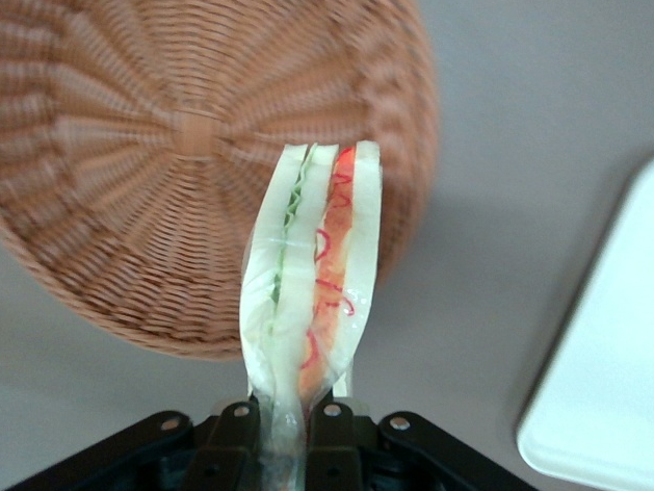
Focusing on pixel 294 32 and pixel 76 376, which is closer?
pixel 294 32

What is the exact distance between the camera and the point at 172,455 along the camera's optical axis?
103mm

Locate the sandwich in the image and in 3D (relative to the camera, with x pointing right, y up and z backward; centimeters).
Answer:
(311, 276), at (-0.6, -1.2, -15.3)

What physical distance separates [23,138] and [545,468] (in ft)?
1.523

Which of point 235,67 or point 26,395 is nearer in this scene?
point 235,67

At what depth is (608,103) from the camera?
0.817ft

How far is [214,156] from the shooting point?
273mm

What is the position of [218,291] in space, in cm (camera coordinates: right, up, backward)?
(-8.1, -3.5, -30.2)

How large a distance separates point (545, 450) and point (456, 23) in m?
0.333

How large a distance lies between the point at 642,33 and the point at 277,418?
0.290 metres

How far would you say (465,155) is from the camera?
0.267 meters

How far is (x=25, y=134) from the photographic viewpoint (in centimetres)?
27.2

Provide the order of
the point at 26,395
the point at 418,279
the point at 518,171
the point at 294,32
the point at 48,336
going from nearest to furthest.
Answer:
1. the point at 294,32
2. the point at 518,171
3. the point at 418,279
4. the point at 48,336
5. the point at 26,395

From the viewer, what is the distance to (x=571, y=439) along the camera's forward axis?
1.062 ft

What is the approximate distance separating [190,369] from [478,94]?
0.307 meters

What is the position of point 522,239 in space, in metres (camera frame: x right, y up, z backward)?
(0.136, 0.004, -0.280)

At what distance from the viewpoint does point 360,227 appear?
167 millimetres

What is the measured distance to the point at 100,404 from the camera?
1.201 feet
